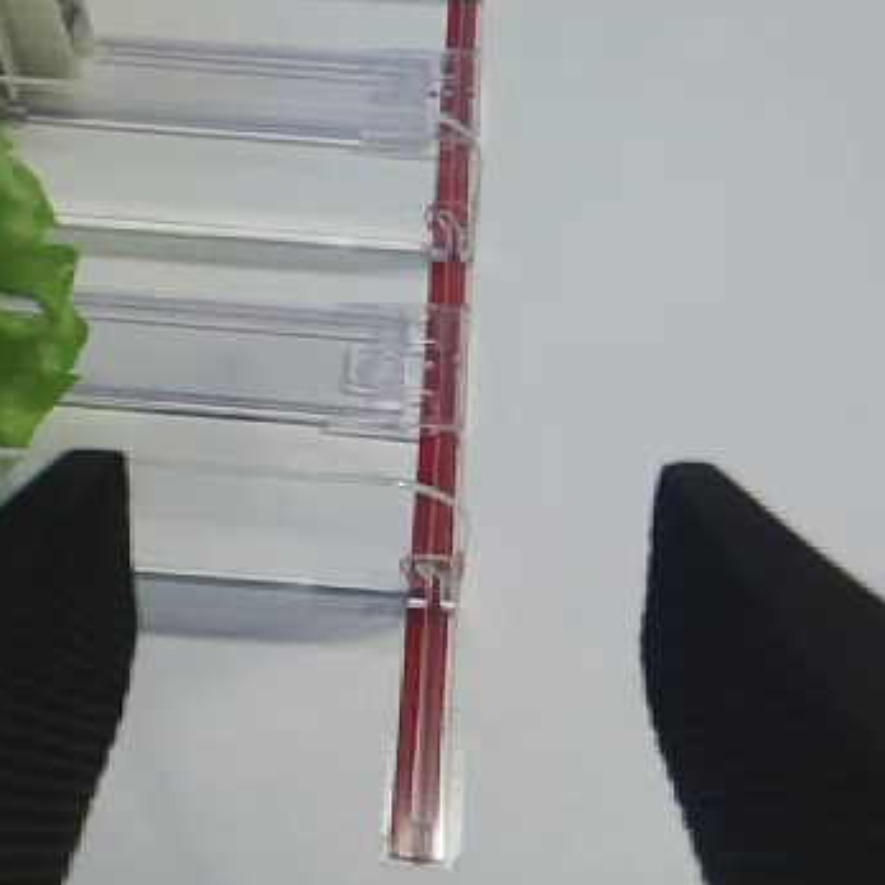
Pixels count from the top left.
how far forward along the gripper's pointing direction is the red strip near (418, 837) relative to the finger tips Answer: 3.9 in.
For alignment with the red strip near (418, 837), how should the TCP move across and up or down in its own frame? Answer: 0.1 in to the right, 5.7 in down.
